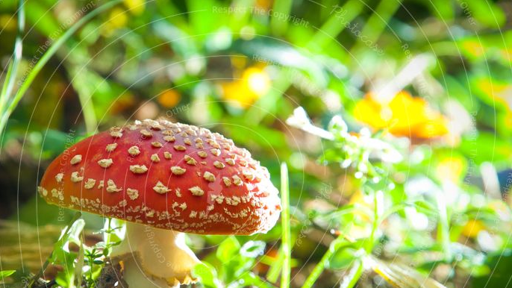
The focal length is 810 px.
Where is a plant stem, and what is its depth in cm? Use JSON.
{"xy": [284, 254], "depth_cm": 30.3}
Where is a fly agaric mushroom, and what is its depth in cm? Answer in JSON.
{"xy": [162, 201], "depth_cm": 28.5}
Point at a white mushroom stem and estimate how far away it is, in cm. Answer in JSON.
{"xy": [154, 274], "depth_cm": 32.8}
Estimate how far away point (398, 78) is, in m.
0.440
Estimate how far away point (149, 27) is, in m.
0.390
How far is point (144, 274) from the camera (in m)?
0.328
